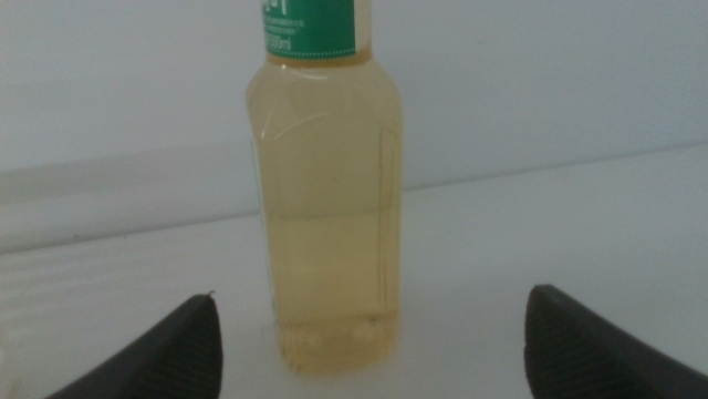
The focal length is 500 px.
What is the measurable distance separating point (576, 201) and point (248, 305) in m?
0.28

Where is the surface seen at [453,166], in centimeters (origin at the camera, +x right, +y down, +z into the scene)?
(8.2, -2.7, 41.1)

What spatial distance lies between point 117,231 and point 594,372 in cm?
35.6

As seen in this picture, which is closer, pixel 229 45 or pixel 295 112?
pixel 295 112

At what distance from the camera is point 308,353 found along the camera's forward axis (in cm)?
24.8

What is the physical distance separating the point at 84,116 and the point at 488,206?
29.9 centimetres

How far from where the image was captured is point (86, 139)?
1.090 feet

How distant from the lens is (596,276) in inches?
12.93

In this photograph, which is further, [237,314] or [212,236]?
[212,236]

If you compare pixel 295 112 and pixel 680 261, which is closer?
pixel 295 112

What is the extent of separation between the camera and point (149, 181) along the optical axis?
0.36m

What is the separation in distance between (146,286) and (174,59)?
148 millimetres

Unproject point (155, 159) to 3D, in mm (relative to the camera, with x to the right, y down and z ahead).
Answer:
(-138, -28, 349)

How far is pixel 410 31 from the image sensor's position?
13.51 inches

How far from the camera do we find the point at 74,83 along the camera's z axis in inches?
12.28

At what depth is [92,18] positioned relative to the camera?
289 mm

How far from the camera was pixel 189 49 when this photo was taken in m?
0.32

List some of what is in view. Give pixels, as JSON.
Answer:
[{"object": "yellow-liquid bottle", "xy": [328, 200]}]
